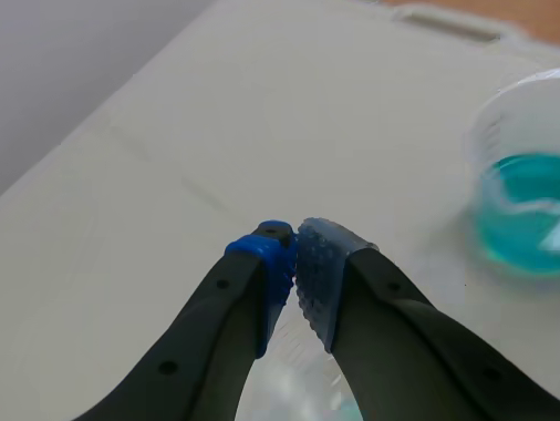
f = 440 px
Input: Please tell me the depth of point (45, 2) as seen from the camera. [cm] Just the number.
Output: 52.4
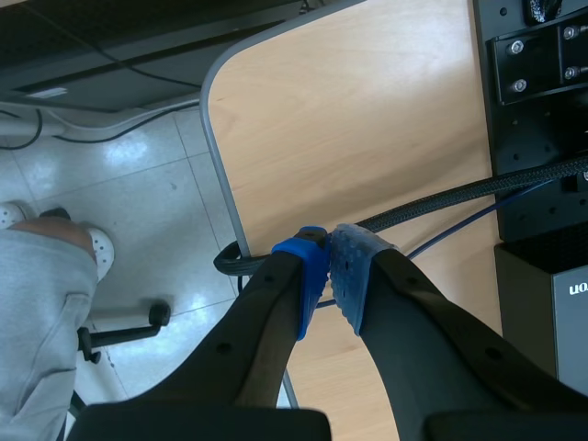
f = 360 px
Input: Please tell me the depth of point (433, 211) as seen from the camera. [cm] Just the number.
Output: 33.9
